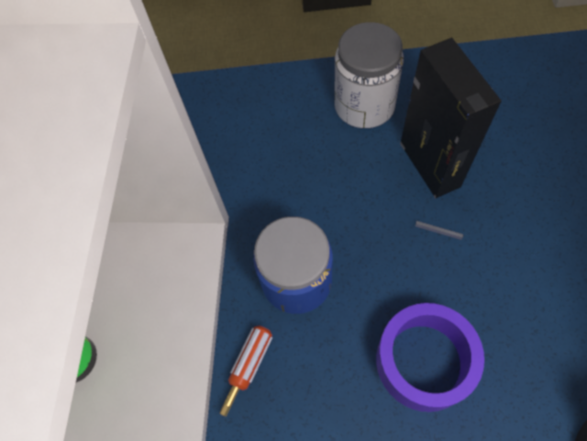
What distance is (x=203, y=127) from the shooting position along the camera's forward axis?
0.704m

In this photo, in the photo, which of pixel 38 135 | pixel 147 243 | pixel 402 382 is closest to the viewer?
pixel 38 135

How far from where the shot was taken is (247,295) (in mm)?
602

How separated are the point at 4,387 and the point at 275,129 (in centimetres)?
50.1

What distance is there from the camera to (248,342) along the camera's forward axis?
561 mm

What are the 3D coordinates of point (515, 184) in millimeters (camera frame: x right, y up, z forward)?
(270, 44, 640)

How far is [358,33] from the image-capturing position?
2.003ft

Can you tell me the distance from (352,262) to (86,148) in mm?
370

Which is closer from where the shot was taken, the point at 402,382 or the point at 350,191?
the point at 402,382

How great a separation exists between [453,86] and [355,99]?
0.514ft

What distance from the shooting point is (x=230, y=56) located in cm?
189.1

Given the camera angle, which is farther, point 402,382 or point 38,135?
point 402,382

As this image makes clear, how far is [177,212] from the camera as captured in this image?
23.73 inches

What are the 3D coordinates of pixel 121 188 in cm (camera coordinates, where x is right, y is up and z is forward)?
(-18.0, 3.3, 55.5)

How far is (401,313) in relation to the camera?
0.534m

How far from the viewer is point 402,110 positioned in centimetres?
69.6

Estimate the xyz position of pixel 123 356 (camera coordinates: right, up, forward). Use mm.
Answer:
(-181, -145, 566)

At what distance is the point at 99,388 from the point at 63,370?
1.086ft

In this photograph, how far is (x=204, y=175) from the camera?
0.524 m

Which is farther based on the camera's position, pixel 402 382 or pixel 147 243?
pixel 147 243

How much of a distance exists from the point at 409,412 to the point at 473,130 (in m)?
0.291

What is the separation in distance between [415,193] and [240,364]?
28.8 cm

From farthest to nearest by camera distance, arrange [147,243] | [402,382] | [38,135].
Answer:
[147,243] → [402,382] → [38,135]
